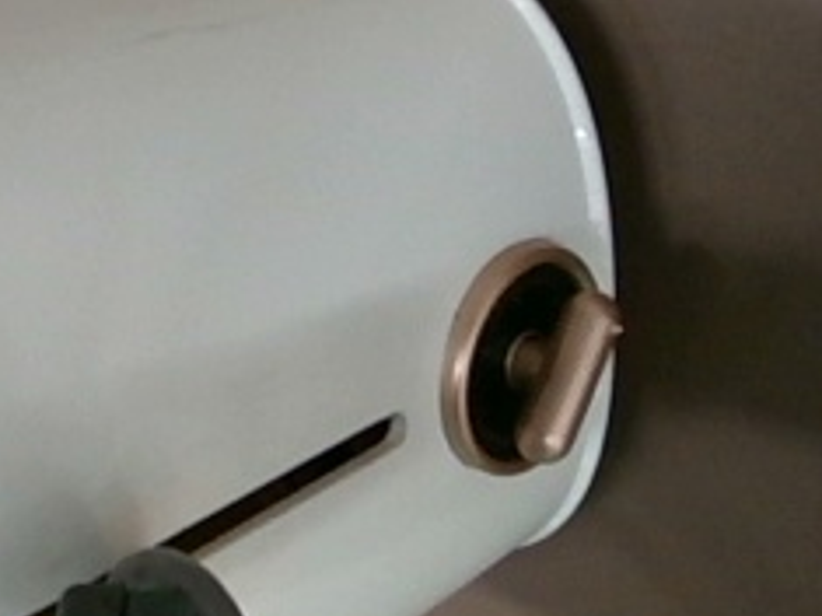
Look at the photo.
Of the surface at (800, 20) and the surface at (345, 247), the surface at (800, 20) is lower.
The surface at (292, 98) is 74 mm above the table.
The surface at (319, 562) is 90 mm above the table.
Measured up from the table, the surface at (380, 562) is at 77 mm.
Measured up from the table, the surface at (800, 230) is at 0 mm.
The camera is 206 mm above the table.
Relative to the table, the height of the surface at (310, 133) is 74 mm.
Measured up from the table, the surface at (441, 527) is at 61 mm.
